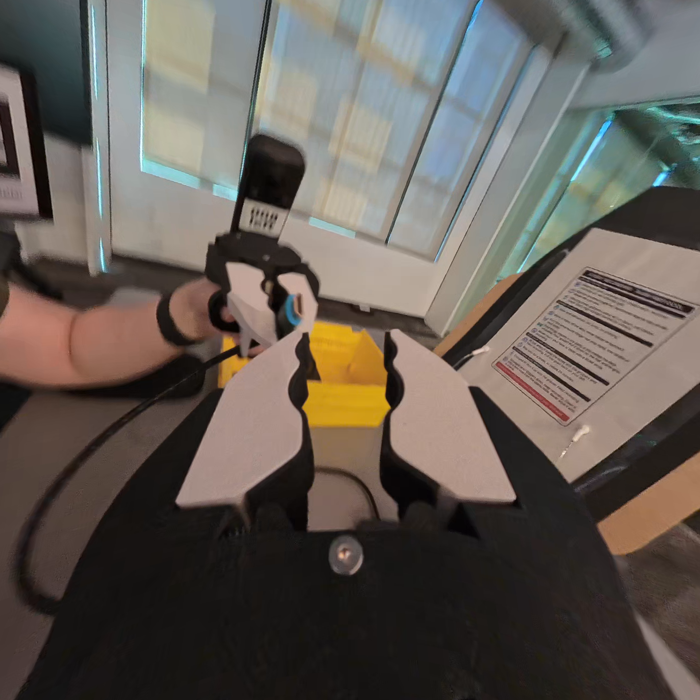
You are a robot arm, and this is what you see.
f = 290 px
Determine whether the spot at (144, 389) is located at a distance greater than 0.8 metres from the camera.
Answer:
No
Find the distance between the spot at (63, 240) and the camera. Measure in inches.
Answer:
83.6 inches
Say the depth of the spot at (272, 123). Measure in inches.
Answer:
94.2 inches
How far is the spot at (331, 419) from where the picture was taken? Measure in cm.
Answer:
50.0 centimetres
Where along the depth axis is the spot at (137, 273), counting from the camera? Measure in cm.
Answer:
234.1 centimetres
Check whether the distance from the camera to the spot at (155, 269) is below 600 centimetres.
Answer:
Yes
